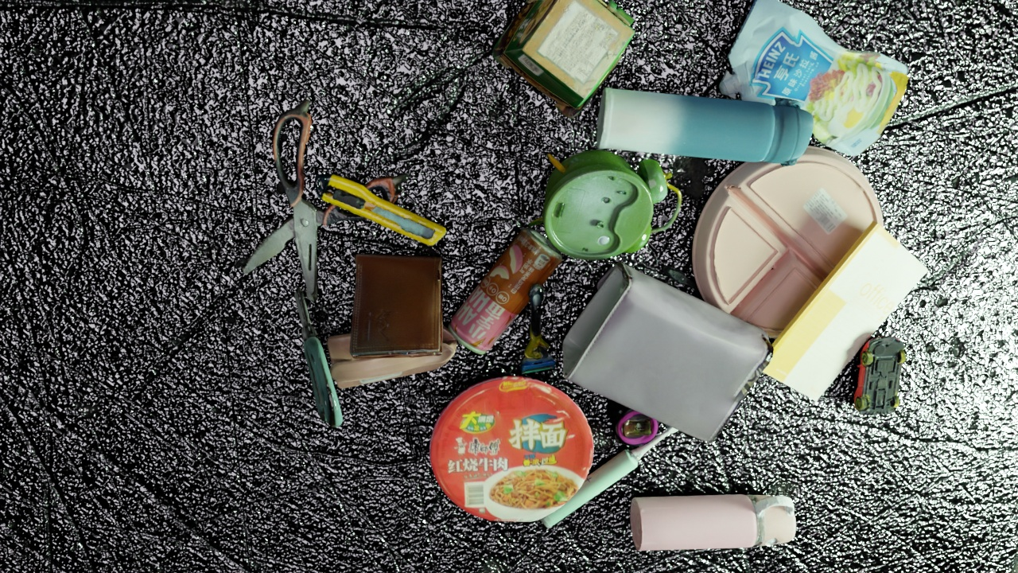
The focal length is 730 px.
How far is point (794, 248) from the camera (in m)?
0.82
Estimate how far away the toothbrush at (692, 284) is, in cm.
86.9
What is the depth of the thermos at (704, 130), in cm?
77.2
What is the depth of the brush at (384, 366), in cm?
83.9
